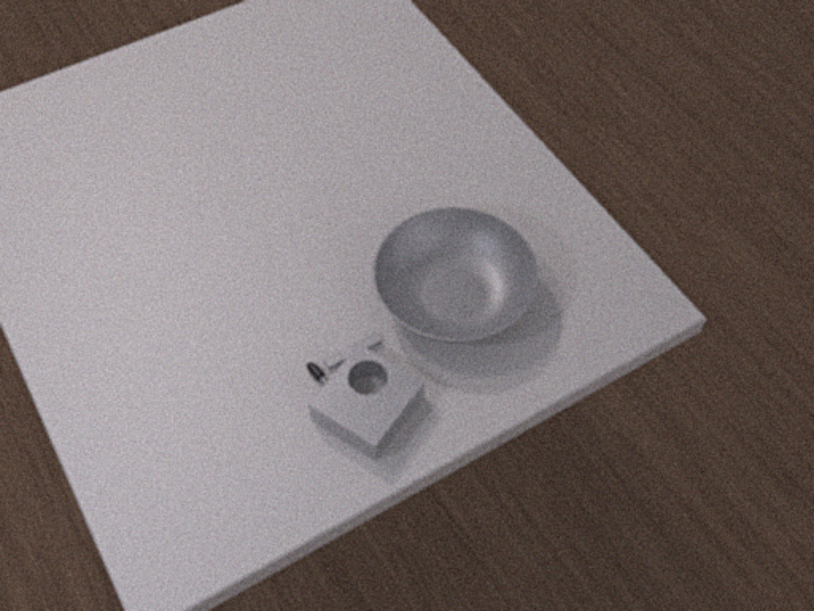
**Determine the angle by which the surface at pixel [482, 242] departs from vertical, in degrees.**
~47 deg.

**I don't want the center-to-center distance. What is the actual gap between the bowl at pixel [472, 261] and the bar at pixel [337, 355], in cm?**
~2.8 cm.

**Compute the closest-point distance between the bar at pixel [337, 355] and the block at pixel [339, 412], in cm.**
~0.5 cm.

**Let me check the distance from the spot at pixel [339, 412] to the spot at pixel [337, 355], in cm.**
~8.5 cm.

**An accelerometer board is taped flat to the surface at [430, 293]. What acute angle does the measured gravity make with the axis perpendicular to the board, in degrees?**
~0 deg.

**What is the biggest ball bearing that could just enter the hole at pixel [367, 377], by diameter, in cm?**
~4.1 cm.

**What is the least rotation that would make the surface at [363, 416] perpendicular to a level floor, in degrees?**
~90 deg.

